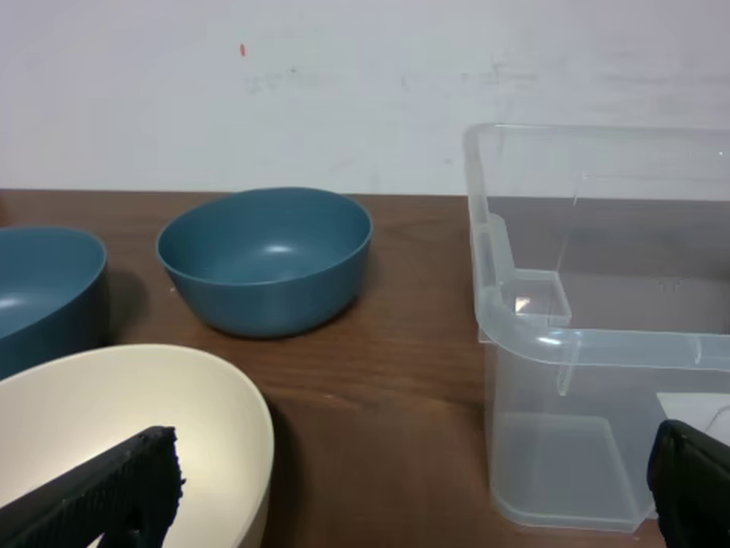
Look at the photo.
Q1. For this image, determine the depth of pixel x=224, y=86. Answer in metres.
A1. 0.570 metres

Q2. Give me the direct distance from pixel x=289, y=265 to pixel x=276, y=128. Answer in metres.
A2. 0.202 metres

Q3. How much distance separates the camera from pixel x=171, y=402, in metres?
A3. 0.285 metres

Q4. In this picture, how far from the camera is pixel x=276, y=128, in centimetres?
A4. 59.0 centimetres

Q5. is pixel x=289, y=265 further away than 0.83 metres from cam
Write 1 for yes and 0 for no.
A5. 0

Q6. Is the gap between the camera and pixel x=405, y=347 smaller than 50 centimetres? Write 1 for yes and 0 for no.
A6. 1

